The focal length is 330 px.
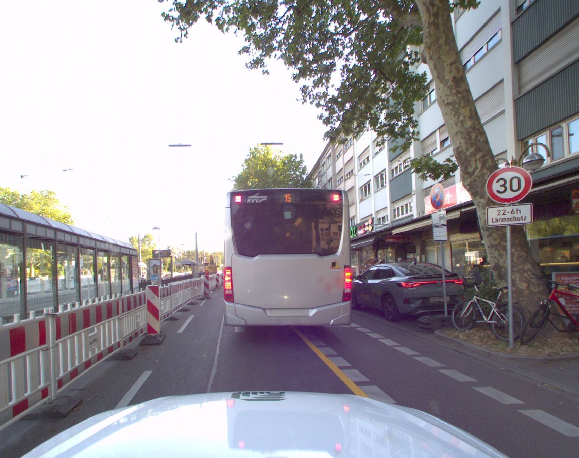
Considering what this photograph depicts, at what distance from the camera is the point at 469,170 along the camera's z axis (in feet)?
21.9

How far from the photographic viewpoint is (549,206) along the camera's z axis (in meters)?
12.1

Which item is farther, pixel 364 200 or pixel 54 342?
pixel 364 200

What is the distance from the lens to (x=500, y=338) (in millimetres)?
6042

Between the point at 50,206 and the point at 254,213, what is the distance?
63.0 meters

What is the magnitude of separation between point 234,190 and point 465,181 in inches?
173

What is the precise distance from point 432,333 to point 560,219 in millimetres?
10106

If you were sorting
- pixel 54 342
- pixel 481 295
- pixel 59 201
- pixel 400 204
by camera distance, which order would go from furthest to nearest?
pixel 59 201 → pixel 400 204 → pixel 481 295 → pixel 54 342

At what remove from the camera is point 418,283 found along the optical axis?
28.4ft

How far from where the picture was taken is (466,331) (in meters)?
6.86

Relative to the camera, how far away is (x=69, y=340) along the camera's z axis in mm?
3629

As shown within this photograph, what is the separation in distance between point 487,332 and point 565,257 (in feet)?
49.8

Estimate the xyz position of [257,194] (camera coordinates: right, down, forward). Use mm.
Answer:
(-666, -636, 6556)

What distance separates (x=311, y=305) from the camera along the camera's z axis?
632 cm

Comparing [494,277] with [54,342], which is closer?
[54,342]

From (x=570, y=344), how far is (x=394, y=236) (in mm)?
15710

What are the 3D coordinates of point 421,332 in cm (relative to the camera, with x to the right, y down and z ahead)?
(288, 231, 751)

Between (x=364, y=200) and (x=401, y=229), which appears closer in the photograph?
(x=401, y=229)

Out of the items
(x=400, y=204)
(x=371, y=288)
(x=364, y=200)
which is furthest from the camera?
(x=364, y=200)

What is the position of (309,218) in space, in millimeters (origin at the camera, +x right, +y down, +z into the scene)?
(349, -184, 6521)

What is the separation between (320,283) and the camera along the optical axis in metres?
6.41

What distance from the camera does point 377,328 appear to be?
319 inches

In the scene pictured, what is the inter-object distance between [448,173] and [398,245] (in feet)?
53.9
